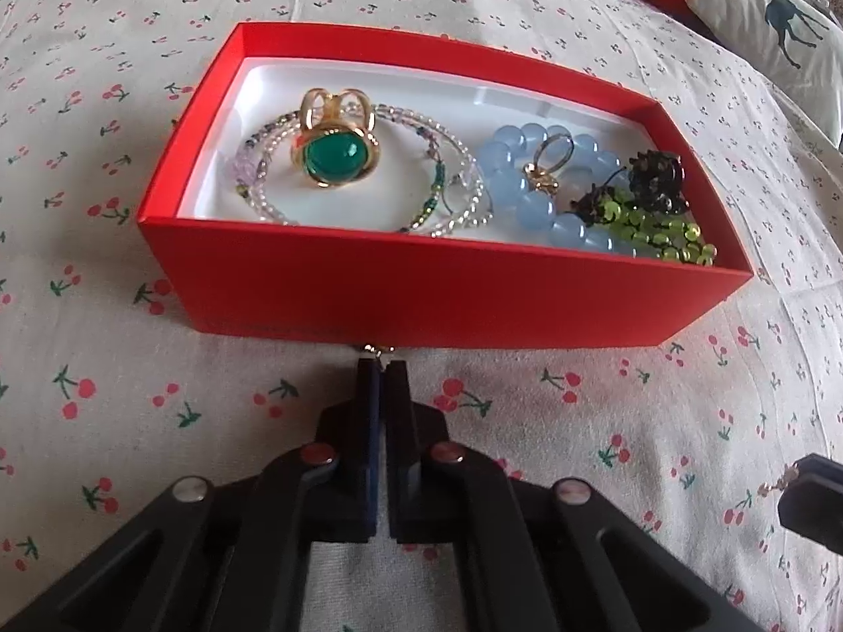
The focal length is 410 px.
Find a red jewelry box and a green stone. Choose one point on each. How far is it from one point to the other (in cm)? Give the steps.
Red jewelry box: pixel (266, 280), depth ≈ 8.8 cm
Green stone: pixel (336, 158), depth ≈ 10.0 cm
Gap in the image plane ≈ 3.4 cm
Depth gap = 10.0 - 8.8 = 1.2 cm
Distance = √(gap in the image plane² + depth gap²) = √(3.4² + 1.2²) = 3.6 cm
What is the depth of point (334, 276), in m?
0.09
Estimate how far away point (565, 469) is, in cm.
10.2
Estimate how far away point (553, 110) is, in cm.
14.1
